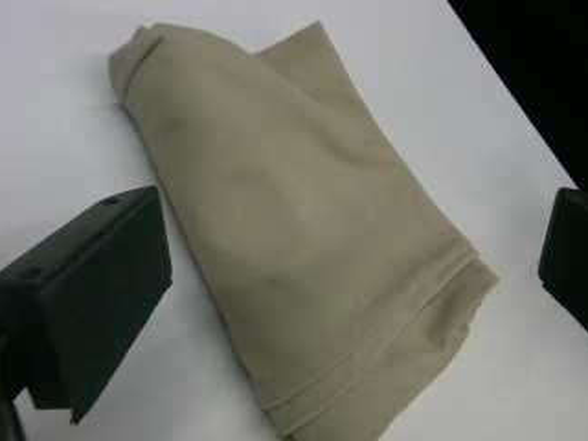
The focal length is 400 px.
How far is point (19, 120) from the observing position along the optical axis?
149 mm

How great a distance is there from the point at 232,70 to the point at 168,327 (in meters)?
0.102

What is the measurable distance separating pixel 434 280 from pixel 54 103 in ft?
0.549

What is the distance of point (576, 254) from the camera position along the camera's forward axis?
0.239ft

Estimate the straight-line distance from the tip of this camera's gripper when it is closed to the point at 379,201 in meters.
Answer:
0.077

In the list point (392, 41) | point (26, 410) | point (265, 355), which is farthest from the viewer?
point (392, 41)

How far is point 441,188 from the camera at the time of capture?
281 mm

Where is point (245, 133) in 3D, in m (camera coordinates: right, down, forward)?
(-0.019, -0.034, 0.156)

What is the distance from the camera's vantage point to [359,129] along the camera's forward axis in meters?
0.195

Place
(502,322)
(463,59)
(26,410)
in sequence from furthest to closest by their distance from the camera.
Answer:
1. (463,59)
2. (502,322)
3. (26,410)

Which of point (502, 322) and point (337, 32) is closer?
point (502, 322)

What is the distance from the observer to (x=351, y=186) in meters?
0.179

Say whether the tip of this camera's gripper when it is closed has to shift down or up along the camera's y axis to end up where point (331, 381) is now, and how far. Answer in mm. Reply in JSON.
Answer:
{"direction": "down", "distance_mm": 47}

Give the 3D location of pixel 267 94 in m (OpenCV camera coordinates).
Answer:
(-0.011, -0.053, 0.170)

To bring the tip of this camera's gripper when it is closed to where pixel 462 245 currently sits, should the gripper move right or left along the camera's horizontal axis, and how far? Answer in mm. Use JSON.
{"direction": "right", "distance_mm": 60}

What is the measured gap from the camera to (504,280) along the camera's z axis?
26.9cm

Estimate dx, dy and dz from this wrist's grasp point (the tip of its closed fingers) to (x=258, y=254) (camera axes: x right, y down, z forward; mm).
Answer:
(-32, 6, 33)

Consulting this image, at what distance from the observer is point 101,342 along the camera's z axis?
2.50 inches

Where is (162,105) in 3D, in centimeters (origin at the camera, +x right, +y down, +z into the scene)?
(-4.9, -4.4, 15.4)

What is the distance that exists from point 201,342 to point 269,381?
2.9 cm

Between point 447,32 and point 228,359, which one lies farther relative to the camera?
point 447,32

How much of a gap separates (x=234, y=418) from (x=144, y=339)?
0.041 meters

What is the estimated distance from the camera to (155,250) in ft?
0.257

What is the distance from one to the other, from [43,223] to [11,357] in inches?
3.84

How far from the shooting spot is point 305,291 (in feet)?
0.467

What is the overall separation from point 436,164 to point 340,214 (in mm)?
158

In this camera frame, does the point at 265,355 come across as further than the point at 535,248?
No
